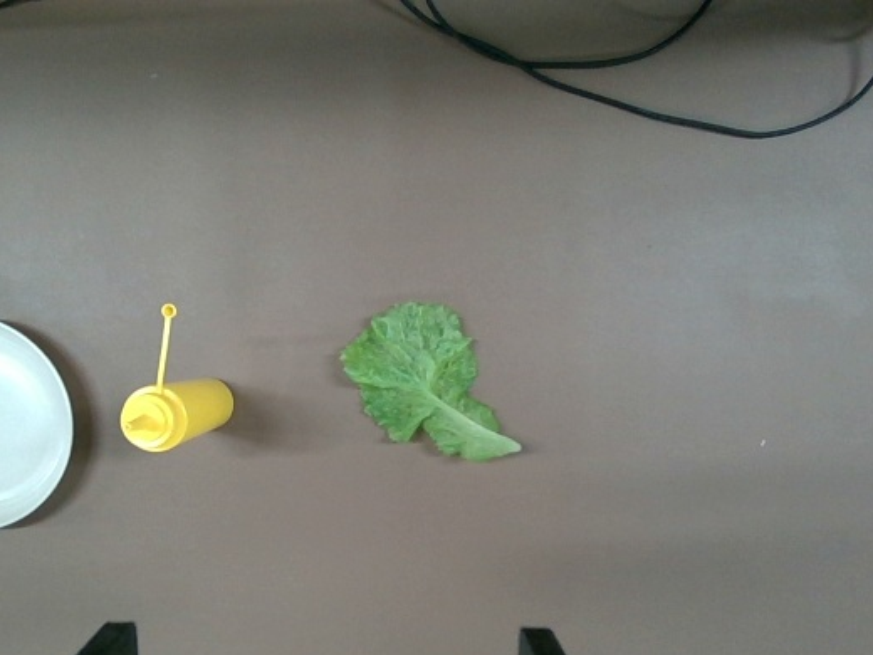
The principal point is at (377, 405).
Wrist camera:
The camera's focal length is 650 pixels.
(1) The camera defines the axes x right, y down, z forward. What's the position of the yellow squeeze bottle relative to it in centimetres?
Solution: (-14.9, 0.7, 44.9)
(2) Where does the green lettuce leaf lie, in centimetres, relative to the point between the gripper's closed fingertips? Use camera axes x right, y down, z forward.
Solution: (4.1, -9.8, 41.1)
